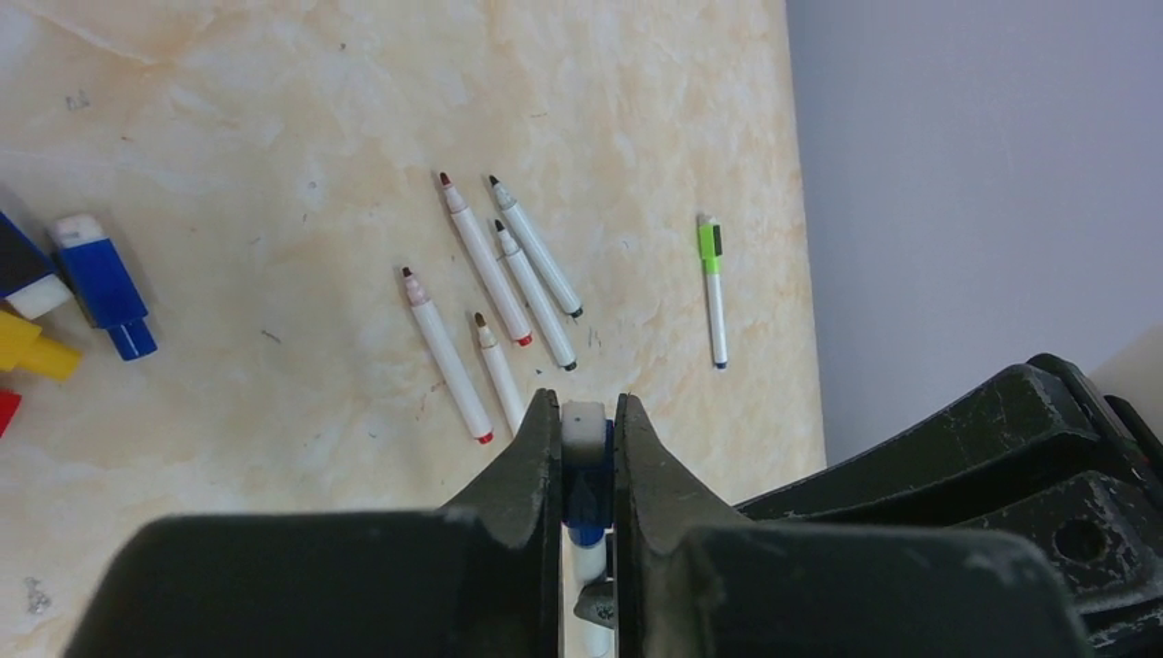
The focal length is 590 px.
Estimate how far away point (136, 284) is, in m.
0.172
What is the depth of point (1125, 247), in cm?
49.6
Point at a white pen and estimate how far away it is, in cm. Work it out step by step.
Pixel: (425, 314)
Edge pixels: (403, 267), (487, 442)
Size in pixels = √((487 − 403)² + (442 − 267)²) = 194 px
Actual size ≈ 8.6 cm
Depth = focal length × actual size ÷ size in pixels = 590 × 8.6 ÷ 194 = 26.2 cm
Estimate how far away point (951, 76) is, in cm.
53.9
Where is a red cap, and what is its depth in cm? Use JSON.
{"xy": [10, 400], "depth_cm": 14.4}
